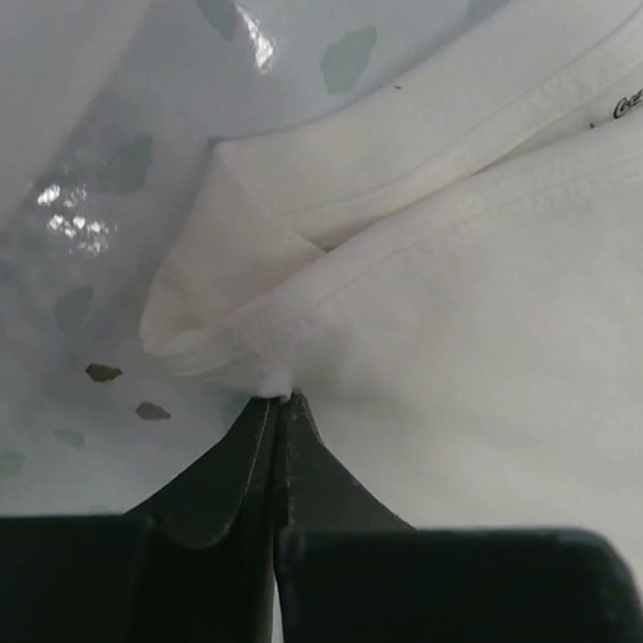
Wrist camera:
> Does reaching the white cloth seen at [526, 342] mean moving the hand left or right?
Options: right | left
right
> Along the approach vector, what's the offset from the TCP to the white cloth seen at [526, 342]?
0.014 metres
